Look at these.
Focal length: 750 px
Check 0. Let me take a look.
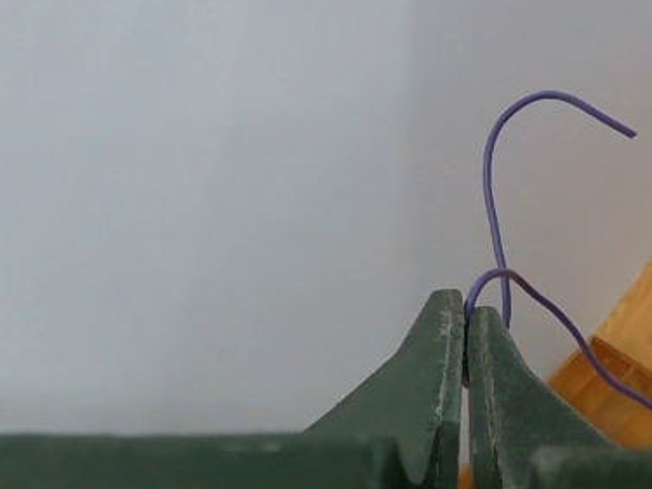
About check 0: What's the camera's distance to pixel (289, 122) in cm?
about 73.7cm
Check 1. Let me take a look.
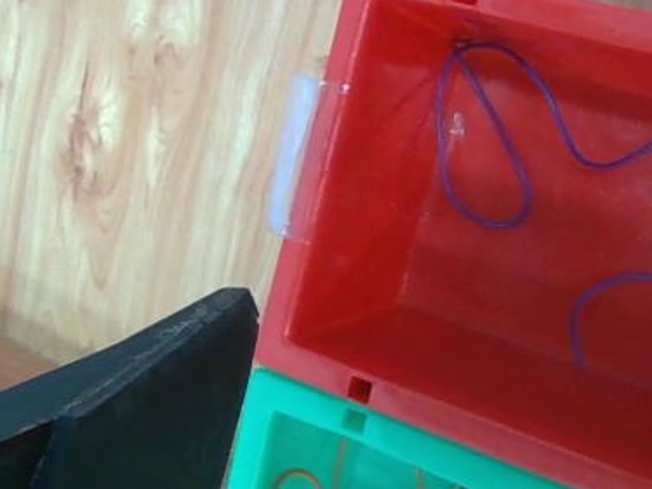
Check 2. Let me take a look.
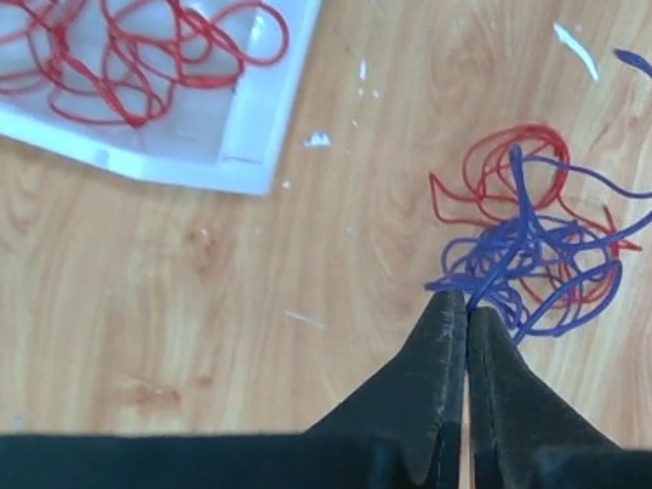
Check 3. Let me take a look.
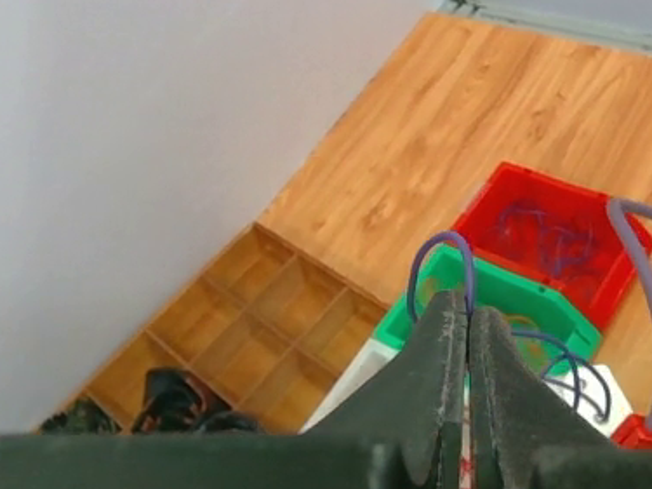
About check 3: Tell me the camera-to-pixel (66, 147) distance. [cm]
about 77.8cm
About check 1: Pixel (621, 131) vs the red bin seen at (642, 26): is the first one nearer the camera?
no
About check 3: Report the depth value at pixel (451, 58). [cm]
about 104.5cm
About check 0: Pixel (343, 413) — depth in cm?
about 9.0cm
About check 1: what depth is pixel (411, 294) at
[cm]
about 28.3cm
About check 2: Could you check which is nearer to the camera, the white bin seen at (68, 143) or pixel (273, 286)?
the white bin seen at (68, 143)
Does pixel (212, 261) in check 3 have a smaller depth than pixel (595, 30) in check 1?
no
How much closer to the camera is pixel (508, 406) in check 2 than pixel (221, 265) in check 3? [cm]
84.4cm
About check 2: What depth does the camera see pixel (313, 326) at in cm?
about 40.6cm
